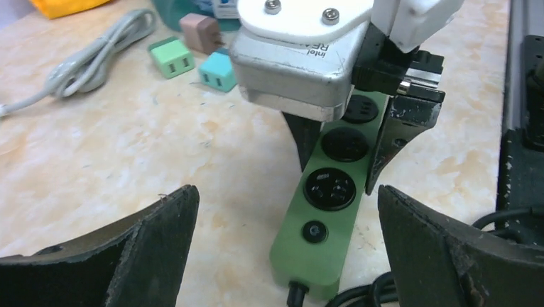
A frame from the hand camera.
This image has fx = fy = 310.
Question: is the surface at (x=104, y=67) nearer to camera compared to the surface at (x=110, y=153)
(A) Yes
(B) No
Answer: (B) No

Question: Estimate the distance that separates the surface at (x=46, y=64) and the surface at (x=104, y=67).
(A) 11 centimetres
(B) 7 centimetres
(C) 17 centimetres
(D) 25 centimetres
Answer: (A) 11 centimetres

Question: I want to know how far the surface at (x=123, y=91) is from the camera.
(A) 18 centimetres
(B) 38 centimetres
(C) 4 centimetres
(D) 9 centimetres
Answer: (B) 38 centimetres

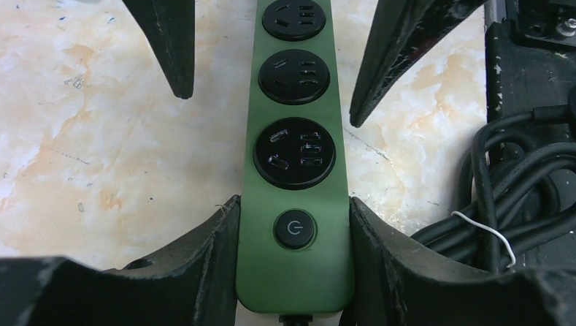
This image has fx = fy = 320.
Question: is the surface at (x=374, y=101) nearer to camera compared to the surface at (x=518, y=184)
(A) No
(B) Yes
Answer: (B) Yes

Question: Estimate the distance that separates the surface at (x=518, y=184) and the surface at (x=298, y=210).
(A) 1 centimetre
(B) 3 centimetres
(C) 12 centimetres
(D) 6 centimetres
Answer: (C) 12 centimetres

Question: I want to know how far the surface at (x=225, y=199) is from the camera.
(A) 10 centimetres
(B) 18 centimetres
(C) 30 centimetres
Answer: (B) 18 centimetres

